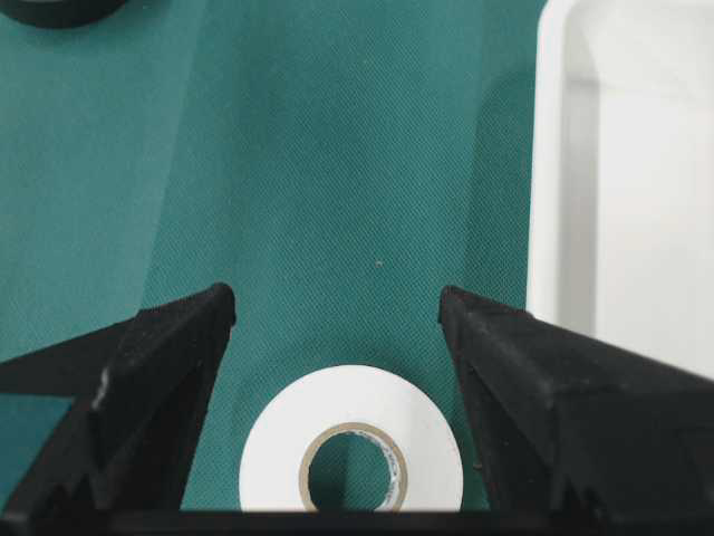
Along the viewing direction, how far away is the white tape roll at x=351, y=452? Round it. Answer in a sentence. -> Measured from the camera, the white tape roll at x=351, y=452 is 0.26 meters away.
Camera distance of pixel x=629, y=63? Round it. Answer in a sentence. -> Along the camera's viewing axis, pixel x=629, y=63 is 0.31 meters out.
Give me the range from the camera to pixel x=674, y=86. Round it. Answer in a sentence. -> Pixel x=674, y=86 has a depth from the camera of 0.31 meters.
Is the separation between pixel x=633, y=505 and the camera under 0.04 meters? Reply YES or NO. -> NO
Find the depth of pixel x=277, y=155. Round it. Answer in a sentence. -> Pixel x=277, y=155 appears at a camera distance of 0.29 meters.
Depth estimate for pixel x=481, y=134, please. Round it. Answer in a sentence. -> The scene depth at pixel x=481, y=134 is 0.30 meters.
